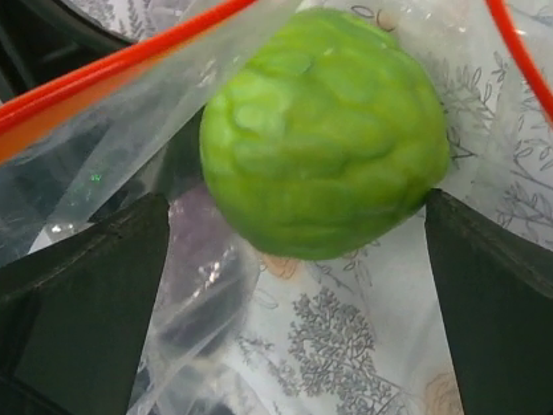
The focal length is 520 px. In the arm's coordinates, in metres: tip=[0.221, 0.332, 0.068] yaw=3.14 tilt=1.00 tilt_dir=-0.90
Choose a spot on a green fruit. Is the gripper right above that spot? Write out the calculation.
Green fruit: pixel (325, 145)
Where the gripper would land: (296, 205)
Offset right in the image ≈ 0.013 m
Offset up in the image ≈ 0.019 m
Image right, in the arm's axes = (cos(yaw), sin(yaw)) = (cos(3.14), sin(3.14)) = (-1.000, 0.002)
Image up, in the arm's axes = (-sin(yaw), cos(yaw)) = (-0.002, -1.000)
Move = offset right · image right + offset up · image up = 0.013 · (-1.000, 0.002) + 0.019 · (-0.002, -1.000) = (-0.013, -0.019) m
Goal = tip + move = (0.221, 0.332) + (-0.013, -0.019) = (0.208, 0.313) m
Distance to move = √((-0.013)² + (-0.019)²) = 0.023 m
Lined up (within 0.02 m)? 0.023 ≥ 0.02, so no
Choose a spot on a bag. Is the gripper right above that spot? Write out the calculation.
Bag: pixel (120, 118)
Where the gripper would land: (296, 205)
Offset right in the image ≈ -0.063 m
Offset up in the image ≈ 0.021 m
Image right, in the arm's axes = (cos(yaw), sin(yaw)) = (cos(3.14), sin(3.14)) = (-1.000, 0.002)
Image up, in the arm's axes = (-sin(yaw), cos(yaw)) = (-0.002, -1.000)
Move = offset right · image right + offset up · image up = -0.063 · (-1.000, 0.002) + 0.021 · (-0.002, -1.000) = (0.063, -0.021) m
Goal = tip + move = (0.221, 0.332) + (0.063, -0.021) = (0.284, 0.311) m
Distance to move = √(0.063² + (-0.021)²) = 0.066 m
Lined up (within 0.02 m)? 0.066 ≥ 0.02, so no
